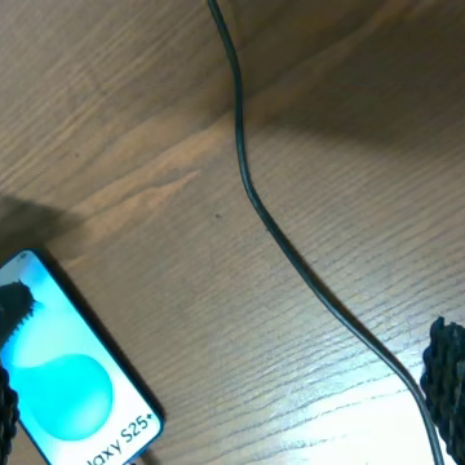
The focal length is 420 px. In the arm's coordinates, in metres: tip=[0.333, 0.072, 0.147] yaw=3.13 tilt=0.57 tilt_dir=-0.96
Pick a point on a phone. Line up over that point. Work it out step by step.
Phone: at (88, 412)
Spot straight below the gripper: (300, 297)
Error right in the image ≈ -0.141 m
Error up in the image ≈ -0.085 m
Image right, in the arm's axes = (cos(yaw), sin(yaw)) = (cos(3.13), sin(3.13)) = (-1.000, 0.012)
Image up, in the arm's axes = (-sin(yaw), cos(yaw)) = (-0.012, -1.000)
Move = error right · image right + error up · image up = -0.141 · (-1.000, 0.012) + (-0.085) · (-0.012, -1.000) = (0.142, 0.083) m
Goal = tip + move = (0.333, 0.072) + (0.142, 0.083) = (0.475, 0.155) m
Distance to move = √(0.142² + 0.083²) = 0.164 m
Lined up before moving (within 0.02 m)? 0.164 ≥ 0.02, so no
